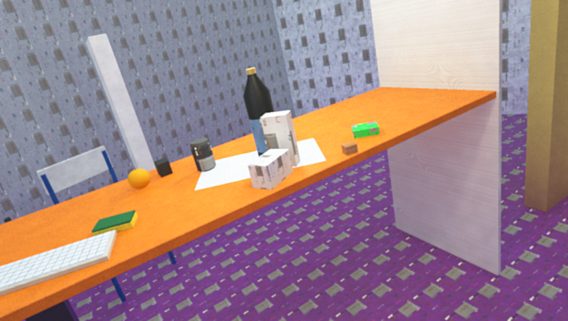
> Say the depth of the sponge at pixel (115,223). Report lengths in cm. Digits only.
93.8
> How far into the scene is the box at pixel (270,168), counting from the camera in cm? Digits only.
97.5
> the depth at the keyboard at pixel (55,263) in cm? Digits only.
81.8
